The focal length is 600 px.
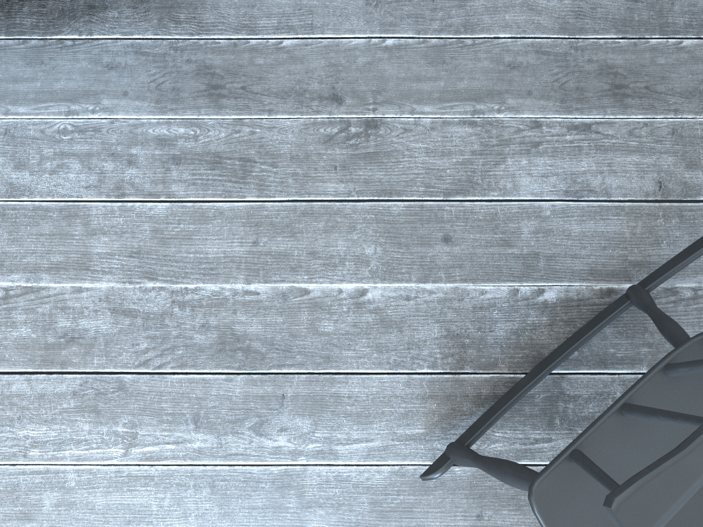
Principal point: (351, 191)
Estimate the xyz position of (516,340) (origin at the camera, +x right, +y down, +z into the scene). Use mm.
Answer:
(329, 297, 1204)

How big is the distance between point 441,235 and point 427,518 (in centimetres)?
55

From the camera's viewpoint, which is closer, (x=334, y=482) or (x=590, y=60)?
(x=334, y=482)

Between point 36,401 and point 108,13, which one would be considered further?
point 108,13

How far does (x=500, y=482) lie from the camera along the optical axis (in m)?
1.17

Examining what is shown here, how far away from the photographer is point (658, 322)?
1025 millimetres

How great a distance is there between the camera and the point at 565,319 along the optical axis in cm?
121

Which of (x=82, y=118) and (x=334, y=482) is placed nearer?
(x=334, y=482)

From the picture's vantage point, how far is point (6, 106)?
126 centimetres

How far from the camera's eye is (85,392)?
119cm

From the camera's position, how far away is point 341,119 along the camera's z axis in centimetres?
126

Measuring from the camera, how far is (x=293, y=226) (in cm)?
123

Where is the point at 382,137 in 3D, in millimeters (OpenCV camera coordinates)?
(65, -112, 1252)

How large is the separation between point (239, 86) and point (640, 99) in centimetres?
84

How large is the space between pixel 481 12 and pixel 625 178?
0.46m

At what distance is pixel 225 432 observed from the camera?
1.18 meters

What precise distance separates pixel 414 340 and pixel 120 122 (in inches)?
29.5

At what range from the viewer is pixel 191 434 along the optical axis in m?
1.18

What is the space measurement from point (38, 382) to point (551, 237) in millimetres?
1063

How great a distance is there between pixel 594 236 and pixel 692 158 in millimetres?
264

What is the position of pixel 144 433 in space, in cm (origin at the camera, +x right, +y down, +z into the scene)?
(-41, 47, 118)
